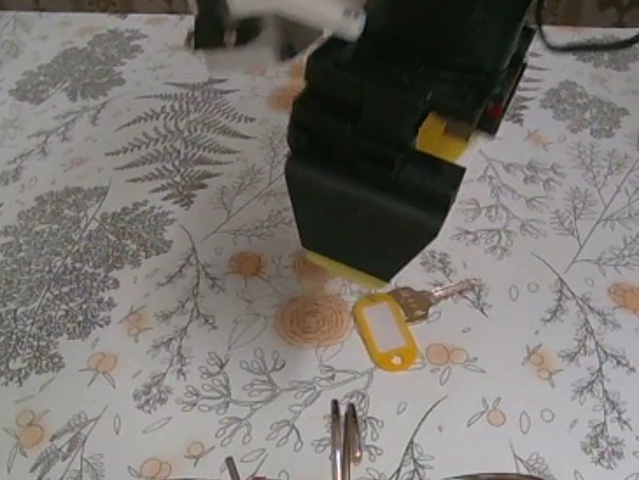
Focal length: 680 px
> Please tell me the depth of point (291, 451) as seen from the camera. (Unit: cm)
29.0 cm
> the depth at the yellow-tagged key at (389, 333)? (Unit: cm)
33.5 cm
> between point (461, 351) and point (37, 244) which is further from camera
point (37, 244)
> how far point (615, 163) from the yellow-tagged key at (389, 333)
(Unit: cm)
20.4 cm
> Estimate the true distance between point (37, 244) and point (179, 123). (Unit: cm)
14.1 cm
